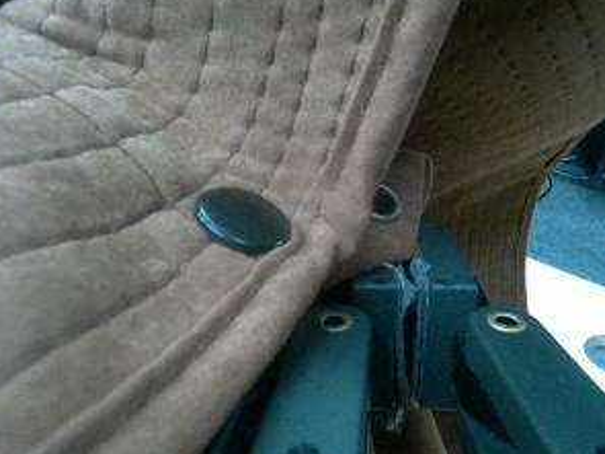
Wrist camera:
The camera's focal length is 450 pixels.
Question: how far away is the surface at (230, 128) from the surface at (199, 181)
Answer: Around 1.4 cm

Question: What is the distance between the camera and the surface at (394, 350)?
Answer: Around 8.2 cm

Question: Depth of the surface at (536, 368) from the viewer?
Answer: Around 5.8 cm

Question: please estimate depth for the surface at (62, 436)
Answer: Around 4.7 cm

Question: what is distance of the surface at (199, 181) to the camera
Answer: Around 7.9 cm

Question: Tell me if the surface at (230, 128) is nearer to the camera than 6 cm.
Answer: No

